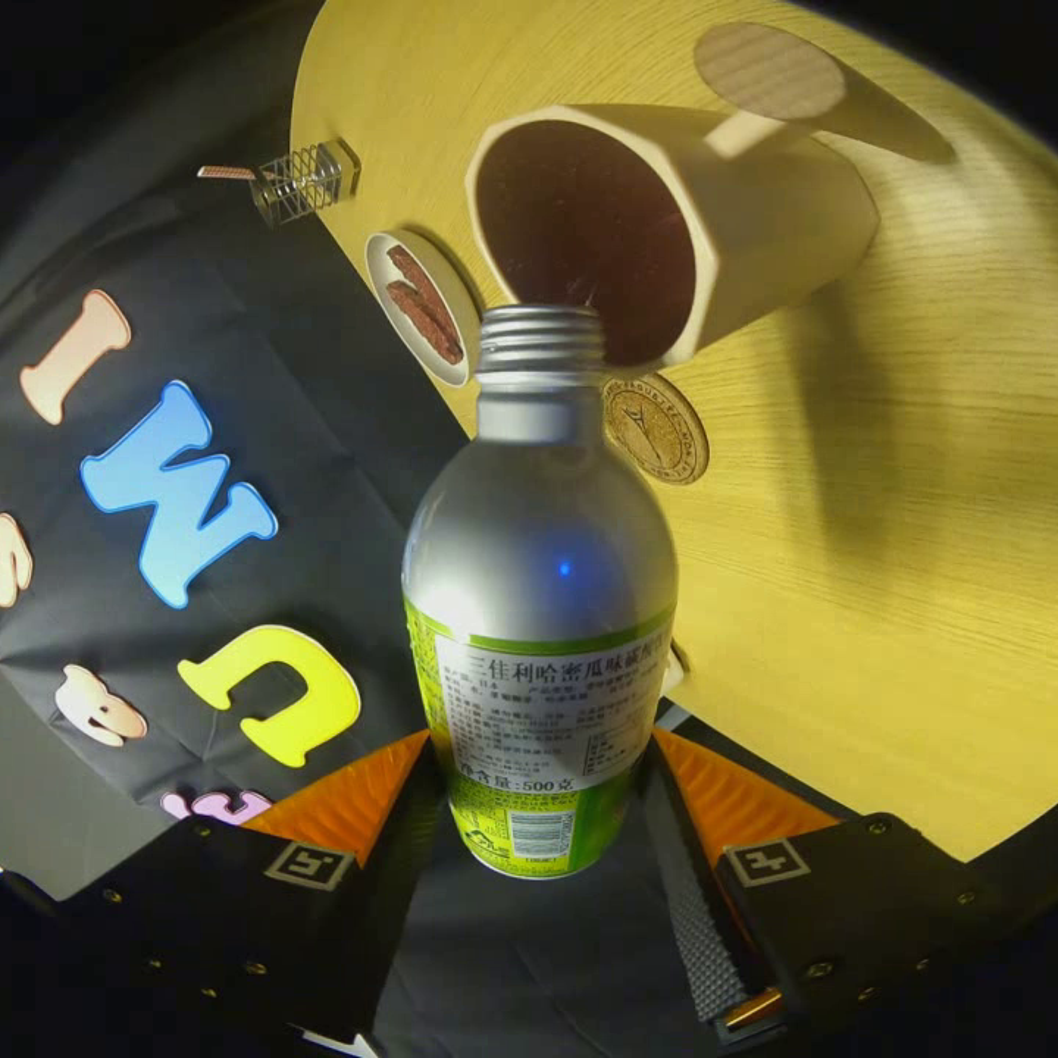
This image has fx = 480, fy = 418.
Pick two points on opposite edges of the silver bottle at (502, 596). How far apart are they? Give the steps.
True span ≈ 5.8 cm
Opposite edges: (406, 611), (678, 569)
Span in pixels = √((678 - 406)² + (611 - 569)²) = 275 px
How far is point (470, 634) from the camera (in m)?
0.09
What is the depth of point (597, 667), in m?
0.09
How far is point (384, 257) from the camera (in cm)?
40.5
